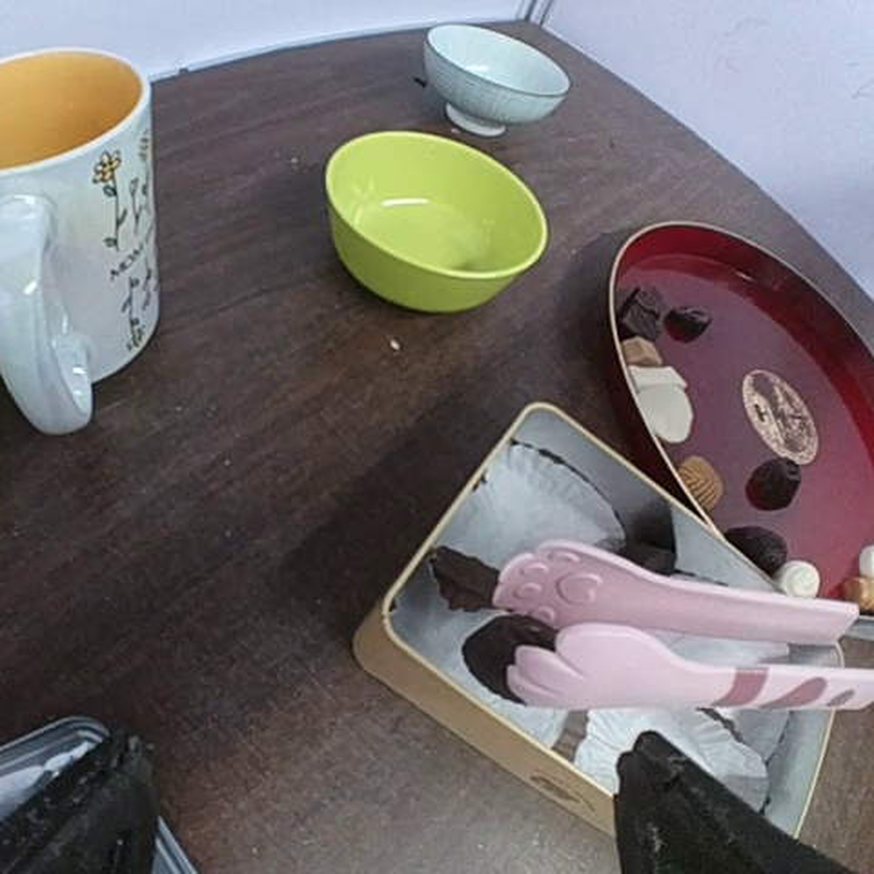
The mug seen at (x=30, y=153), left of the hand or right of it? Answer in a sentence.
To reach the mug seen at (x=30, y=153), the hand has to go left.
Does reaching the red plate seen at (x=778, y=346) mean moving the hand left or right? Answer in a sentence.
Relative to the gripper, the red plate is on the right.
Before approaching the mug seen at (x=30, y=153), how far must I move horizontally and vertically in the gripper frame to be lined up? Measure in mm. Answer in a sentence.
Aligning the claw with the mug seen at (x=30, y=153) in the gripper's own frame takes 141 mm to the left and 115 mm up.
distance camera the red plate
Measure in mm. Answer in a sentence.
The distance from the camera to the red plate is 382 mm.
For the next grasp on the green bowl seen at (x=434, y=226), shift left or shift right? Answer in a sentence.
To bring the tool in line with the green bowl seen at (x=434, y=226), nudge it right.
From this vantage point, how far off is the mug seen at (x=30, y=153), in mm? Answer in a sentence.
The mug seen at (x=30, y=153) sits 196 mm from the camera.
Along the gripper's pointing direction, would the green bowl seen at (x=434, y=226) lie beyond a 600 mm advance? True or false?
false
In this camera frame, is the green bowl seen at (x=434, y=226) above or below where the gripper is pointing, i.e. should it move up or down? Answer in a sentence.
In the gripper's camera frame, the direction toward the green bowl seen at (x=434, y=226) is up.
